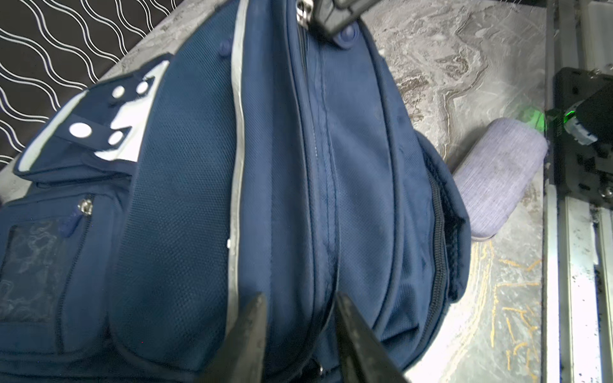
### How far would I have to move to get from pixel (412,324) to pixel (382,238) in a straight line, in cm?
about 5.0 cm

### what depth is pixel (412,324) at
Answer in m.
about 0.117 m

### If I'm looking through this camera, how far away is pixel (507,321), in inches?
about 8.1 in

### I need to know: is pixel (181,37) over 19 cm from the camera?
yes

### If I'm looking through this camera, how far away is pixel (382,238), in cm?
about 11.1 cm

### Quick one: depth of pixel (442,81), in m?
about 0.335 m

